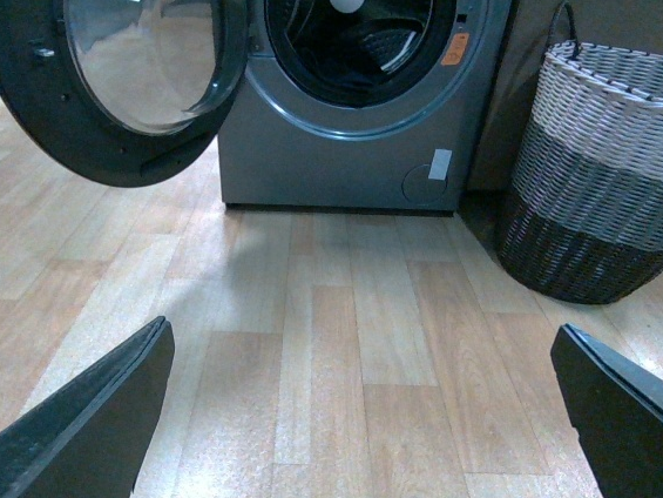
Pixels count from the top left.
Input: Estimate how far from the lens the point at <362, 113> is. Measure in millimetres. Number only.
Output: 1026
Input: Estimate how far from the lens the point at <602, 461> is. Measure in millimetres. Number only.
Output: 89
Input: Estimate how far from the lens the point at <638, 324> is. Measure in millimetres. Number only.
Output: 959
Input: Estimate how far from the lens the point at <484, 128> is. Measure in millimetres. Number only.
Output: 1067
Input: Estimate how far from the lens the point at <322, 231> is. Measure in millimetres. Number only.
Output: 1144
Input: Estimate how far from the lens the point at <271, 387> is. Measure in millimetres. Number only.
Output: 752
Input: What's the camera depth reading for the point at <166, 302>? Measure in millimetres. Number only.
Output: 895
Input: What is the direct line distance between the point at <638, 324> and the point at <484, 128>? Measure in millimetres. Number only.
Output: 518
